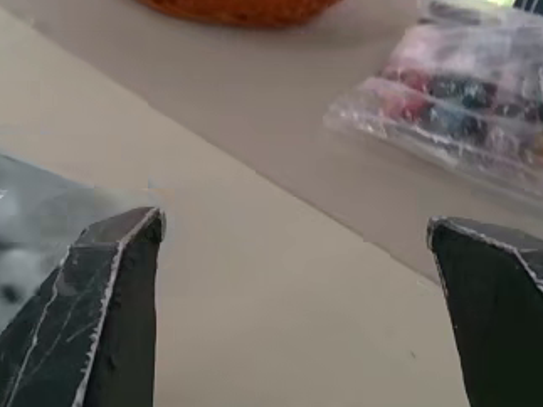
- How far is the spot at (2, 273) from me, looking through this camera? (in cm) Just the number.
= 14.4
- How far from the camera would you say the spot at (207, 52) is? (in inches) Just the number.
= 18.6
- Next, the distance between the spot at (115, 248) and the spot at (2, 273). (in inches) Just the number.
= 3.0
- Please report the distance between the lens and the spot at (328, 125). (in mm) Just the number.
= 407
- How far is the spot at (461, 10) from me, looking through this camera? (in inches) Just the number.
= 20.0
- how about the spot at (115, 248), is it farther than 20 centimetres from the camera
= No
